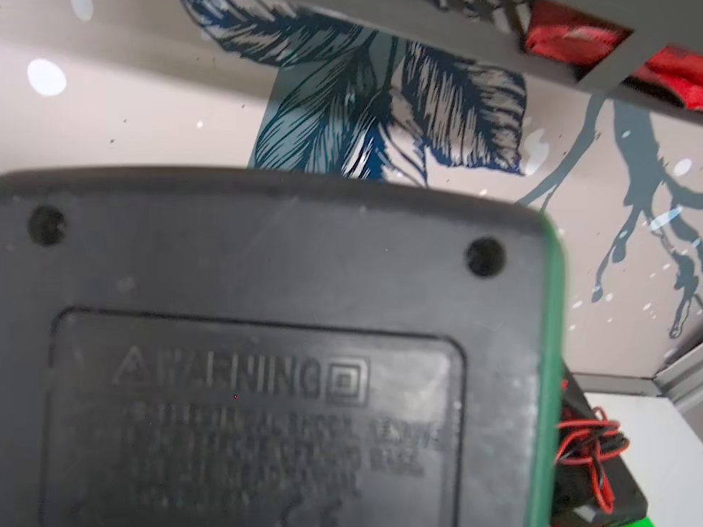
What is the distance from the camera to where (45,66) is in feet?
0.91

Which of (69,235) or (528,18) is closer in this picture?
(69,235)

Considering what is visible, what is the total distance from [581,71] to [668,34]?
0.079 ft

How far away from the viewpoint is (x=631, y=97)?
0.22 meters

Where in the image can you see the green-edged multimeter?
(256, 422)

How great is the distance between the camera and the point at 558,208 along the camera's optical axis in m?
0.53

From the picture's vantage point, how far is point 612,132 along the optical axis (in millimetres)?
488

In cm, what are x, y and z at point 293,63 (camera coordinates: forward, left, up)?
(34.1, 4.3, 13.0)

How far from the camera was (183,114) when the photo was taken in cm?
33.2

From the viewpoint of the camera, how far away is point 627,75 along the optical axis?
0.20 m

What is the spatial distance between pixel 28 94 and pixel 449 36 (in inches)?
10.49

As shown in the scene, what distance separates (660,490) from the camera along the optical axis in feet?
1.94

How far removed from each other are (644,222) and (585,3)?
47.6 cm

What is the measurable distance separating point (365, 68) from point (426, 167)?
11.1 cm

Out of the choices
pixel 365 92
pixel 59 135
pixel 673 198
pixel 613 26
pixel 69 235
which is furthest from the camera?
pixel 673 198

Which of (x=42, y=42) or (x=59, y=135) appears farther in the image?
(x=59, y=135)

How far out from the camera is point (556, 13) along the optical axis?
0.19 m

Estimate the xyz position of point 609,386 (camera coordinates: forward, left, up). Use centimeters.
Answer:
(71.7, -31.7, -15.1)
